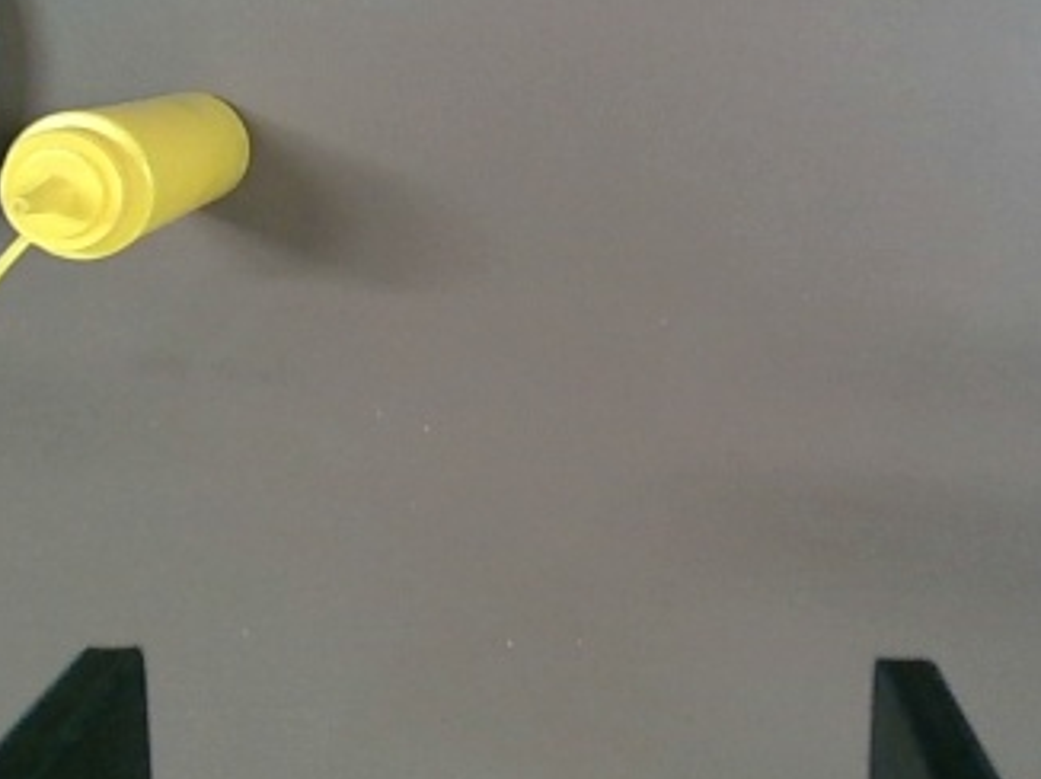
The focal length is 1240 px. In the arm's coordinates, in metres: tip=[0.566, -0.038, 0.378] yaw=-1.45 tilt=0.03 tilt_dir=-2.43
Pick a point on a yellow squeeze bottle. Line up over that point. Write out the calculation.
Yellow squeeze bottle: at (126, 173)
Where the gripper would land: (551, 248)
Gap right in the image ≈ -0.135 m
Gap up in the image ≈ 0.047 m
Image right, in the arm's axes = (cos(yaw), sin(yaw)) = (cos(-1.45), sin(-1.45)) = (0.121, -0.993)
Image up, in the arm's axes = (-sin(yaw), cos(yaw)) = (0.993, 0.121)
Move = gap right × image right + gap up × image up = -0.135 × (0.121, -0.993) + 0.047 × (0.993, 0.121) = (0.030, 0.140) m
Target = tip + move = (0.566, -0.038) + (0.030, 0.140) = (0.596, 0.102) m
Length of the move = √(0.030² + 0.140²) = 0.143 m
Already lined up (within 0.02 m)? 0.143 ≥ 0.02, so no
